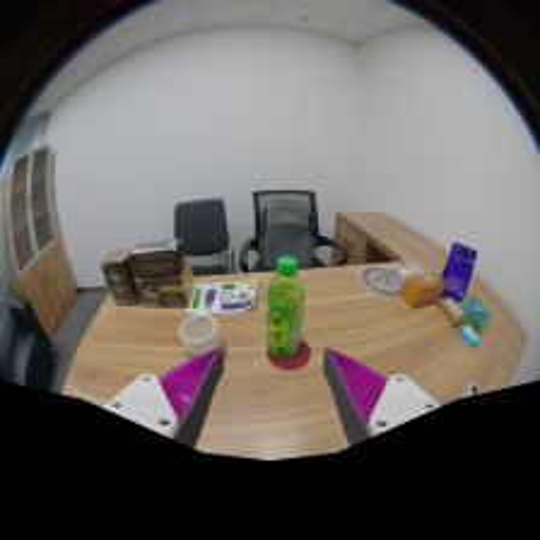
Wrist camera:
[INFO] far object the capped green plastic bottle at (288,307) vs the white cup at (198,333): white cup
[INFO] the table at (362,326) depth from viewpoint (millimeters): 457
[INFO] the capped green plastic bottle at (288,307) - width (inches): 2.2
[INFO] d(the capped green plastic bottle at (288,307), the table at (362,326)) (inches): 9.5
